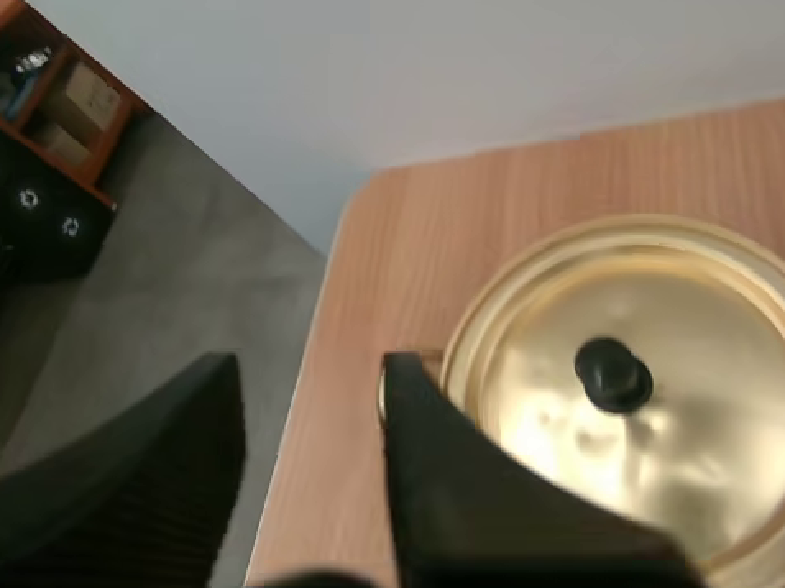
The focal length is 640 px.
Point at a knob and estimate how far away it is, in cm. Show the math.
Position in the image: (613, 373)
Edges: (581, 346), (641, 406)
Apparent size = √((641 − 581)² + (406 − 346)²) = 85 px
Real size ≈ 3.3 cm
Depth = focal length × real size / apparent size = 640 × 3.3 / 85 = 24.8 cm
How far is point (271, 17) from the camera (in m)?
0.40
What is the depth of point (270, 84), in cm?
46.0
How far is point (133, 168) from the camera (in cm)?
233.0
